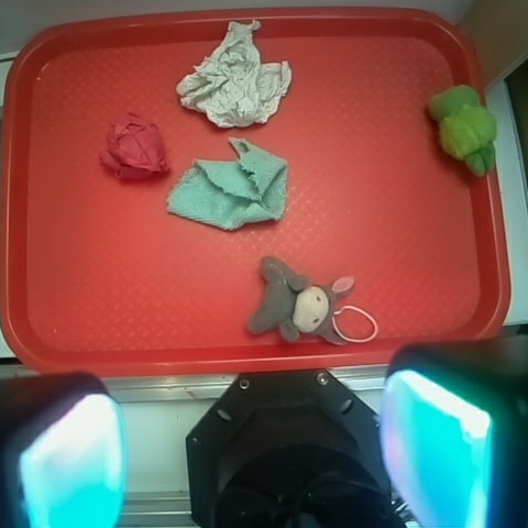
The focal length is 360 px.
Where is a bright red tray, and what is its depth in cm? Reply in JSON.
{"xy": [395, 275], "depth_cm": 27.9}
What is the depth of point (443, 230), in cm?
28.3
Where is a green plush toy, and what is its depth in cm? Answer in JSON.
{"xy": [464, 128], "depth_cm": 26.3}
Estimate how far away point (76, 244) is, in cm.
27.8
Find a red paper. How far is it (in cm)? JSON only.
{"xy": [135, 147], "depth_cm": 24.9}
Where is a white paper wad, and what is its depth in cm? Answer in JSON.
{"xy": [234, 84], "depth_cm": 26.6}
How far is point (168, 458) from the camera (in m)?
0.269
